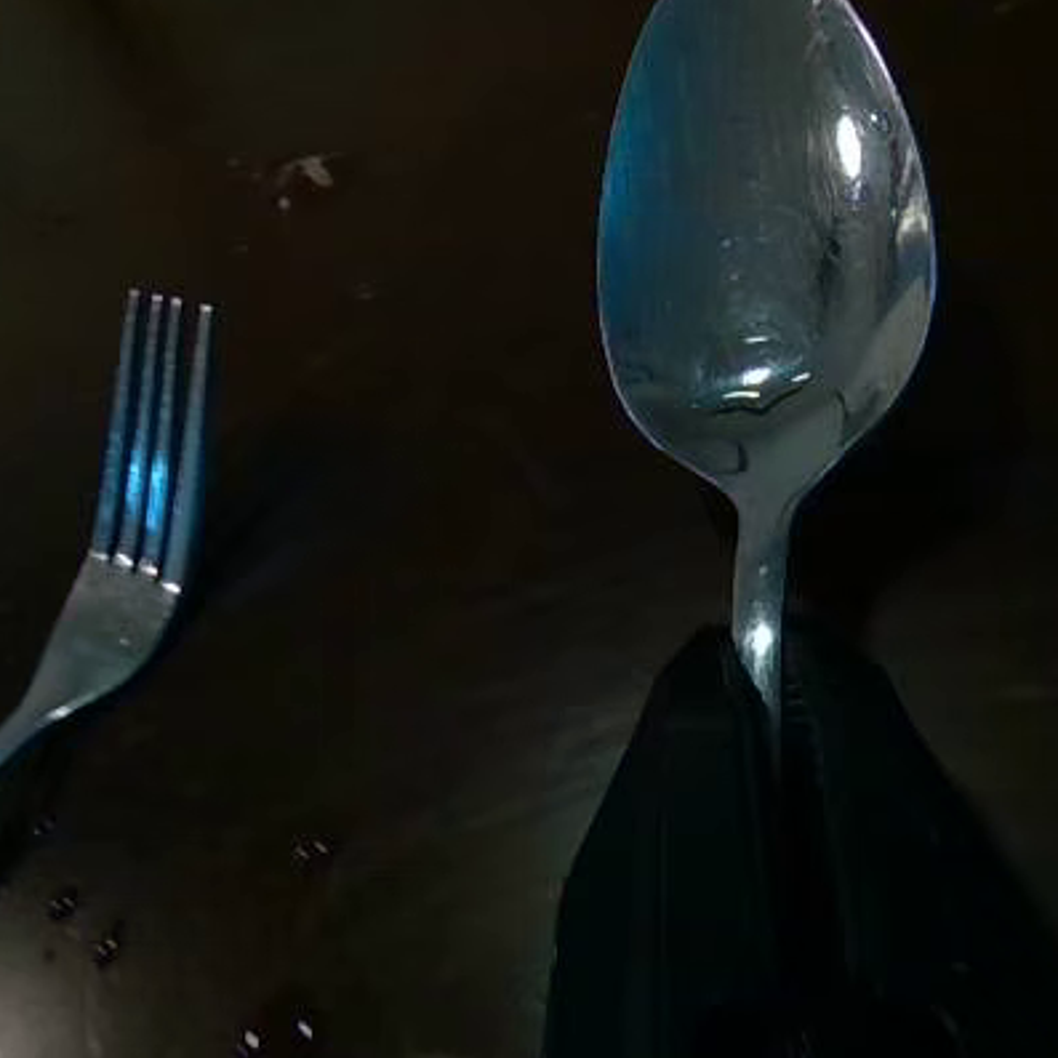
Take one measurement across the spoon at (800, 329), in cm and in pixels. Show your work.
Actual size ~ 3.8 cm
Opposite edges: (600, 329), (926, 329)
Apparent size = 926 - 600 = 326 px
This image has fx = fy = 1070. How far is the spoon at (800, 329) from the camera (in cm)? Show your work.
Depth = focal length * actual size / apparent size = 1070 * 3.8 / 326 = 12.5 cm
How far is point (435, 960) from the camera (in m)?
0.116
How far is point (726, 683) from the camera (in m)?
0.091
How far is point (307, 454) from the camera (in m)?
0.157
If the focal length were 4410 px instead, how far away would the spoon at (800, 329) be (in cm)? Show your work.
Depth = focal length * actual size / apparent size = 4410 * 3.8 / 326 = 51.4 cm
